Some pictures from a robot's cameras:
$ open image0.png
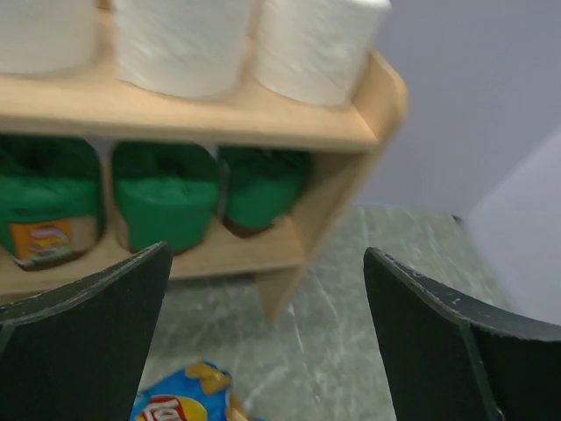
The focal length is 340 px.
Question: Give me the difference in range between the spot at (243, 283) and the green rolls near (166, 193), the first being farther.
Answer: 33.7 cm

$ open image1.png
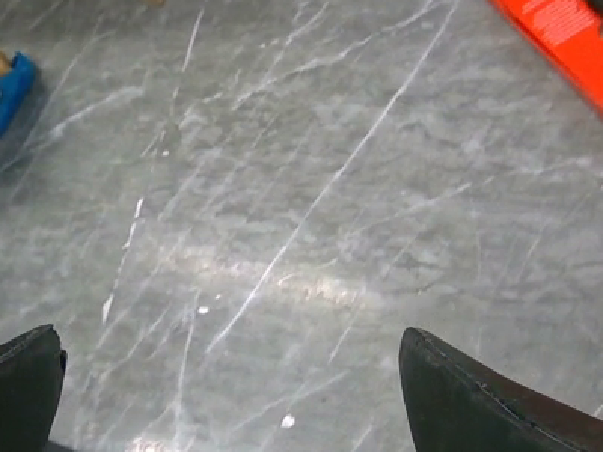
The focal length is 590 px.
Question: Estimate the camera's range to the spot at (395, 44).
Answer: 47.5 cm

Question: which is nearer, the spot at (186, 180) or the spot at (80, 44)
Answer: The spot at (186, 180)

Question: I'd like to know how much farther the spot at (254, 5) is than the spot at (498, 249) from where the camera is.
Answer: 11.5 cm

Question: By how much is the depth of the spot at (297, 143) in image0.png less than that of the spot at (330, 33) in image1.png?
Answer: 17.5 cm

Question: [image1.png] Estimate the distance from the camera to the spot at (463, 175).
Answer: 42.9 cm

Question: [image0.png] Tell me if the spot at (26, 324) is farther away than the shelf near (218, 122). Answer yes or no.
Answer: No

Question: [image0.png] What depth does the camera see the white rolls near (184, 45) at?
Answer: 25.3 cm

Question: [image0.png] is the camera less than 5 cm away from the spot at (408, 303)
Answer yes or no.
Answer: No

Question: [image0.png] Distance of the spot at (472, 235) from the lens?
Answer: 103.7 cm

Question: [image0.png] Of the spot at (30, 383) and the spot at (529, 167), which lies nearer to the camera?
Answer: The spot at (30, 383)

